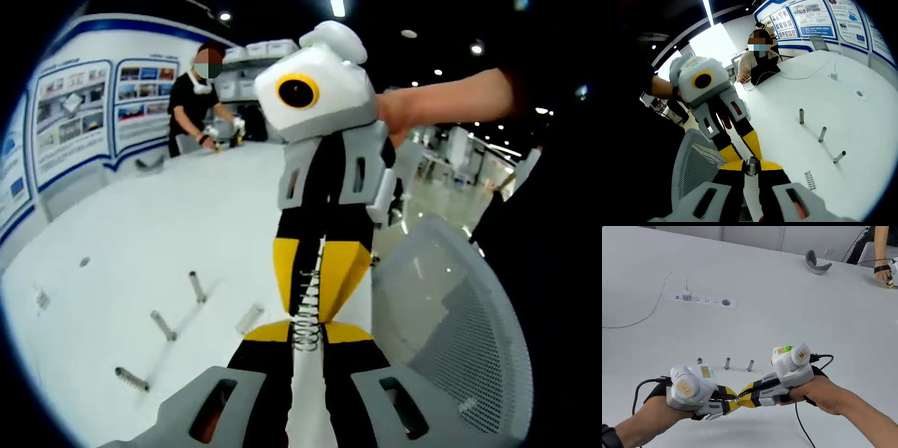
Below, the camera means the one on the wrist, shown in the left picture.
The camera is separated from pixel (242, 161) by 37.8 inches.
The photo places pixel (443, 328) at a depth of 7.0 inches.
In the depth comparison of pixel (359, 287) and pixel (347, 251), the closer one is pixel (347, 251).
